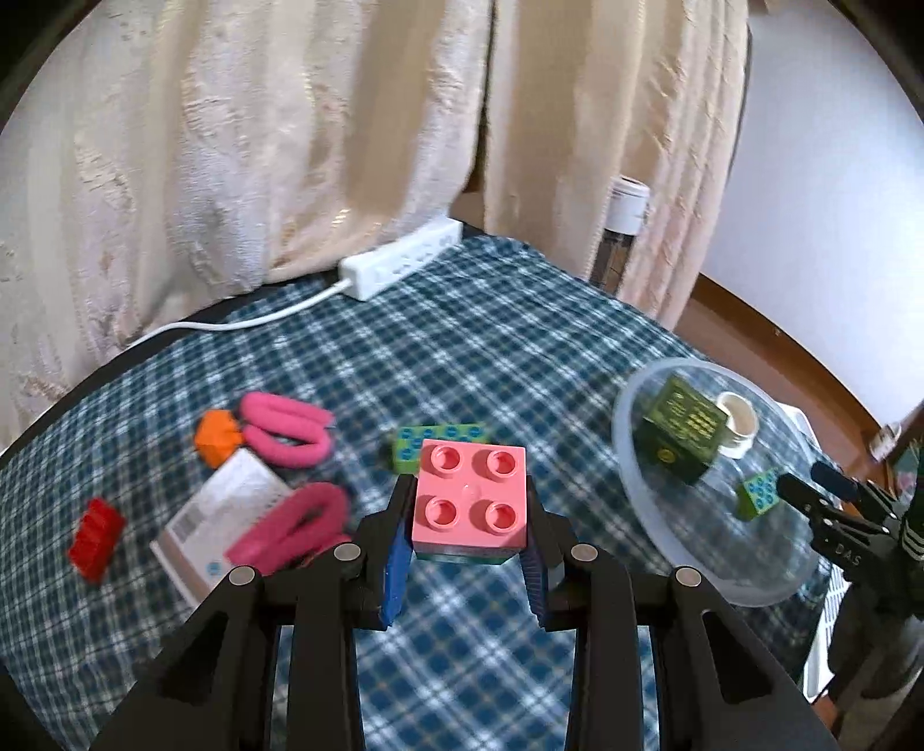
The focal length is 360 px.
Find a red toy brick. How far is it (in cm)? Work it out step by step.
Position in the image: (469, 506)
Edges: (416, 497), (526, 505)
Size in pixels = √((526 - 416)² + (505 - 497)²) = 110 px
Actual size ≈ 3.1 cm
Depth = focal length · actual size / size in pixels = 360 · 3.1 / 110 = 10.1 cm
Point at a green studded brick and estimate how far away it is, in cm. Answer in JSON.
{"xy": [409, 439], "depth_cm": 23.1}
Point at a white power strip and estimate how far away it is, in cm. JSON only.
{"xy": [370, 272], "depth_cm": 35.3}
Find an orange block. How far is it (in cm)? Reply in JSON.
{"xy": [219, 437], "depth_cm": 20.1}
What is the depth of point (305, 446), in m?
0.22
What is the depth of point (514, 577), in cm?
18.3
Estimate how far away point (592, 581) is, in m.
0.06
